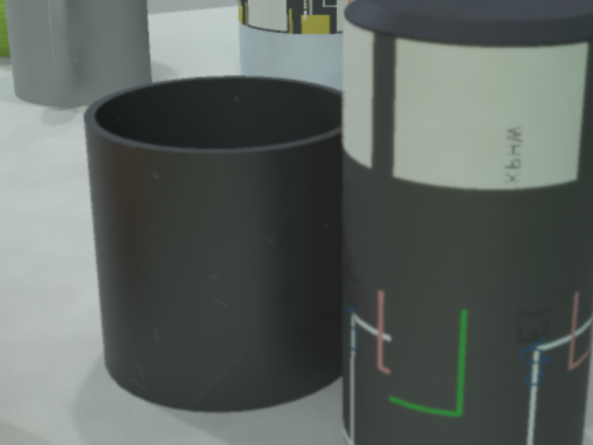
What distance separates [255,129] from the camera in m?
0.348

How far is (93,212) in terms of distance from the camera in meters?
0.304

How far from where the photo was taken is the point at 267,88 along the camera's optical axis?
0.341m

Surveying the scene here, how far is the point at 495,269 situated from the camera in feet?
0.750

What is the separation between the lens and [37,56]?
58.5 centimetres

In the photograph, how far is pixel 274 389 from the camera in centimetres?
30.0

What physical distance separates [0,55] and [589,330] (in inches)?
21.03

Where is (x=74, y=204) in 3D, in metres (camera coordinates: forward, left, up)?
(0.453, 0.094, 0.008)

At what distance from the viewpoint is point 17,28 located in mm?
588

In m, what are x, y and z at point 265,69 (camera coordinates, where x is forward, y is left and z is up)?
(0.605, 0.018, 0.090)

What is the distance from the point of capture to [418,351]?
0.792 feet

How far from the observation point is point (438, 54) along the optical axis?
21.3 cm

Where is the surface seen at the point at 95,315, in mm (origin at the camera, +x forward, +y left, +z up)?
(358, 67, -31)
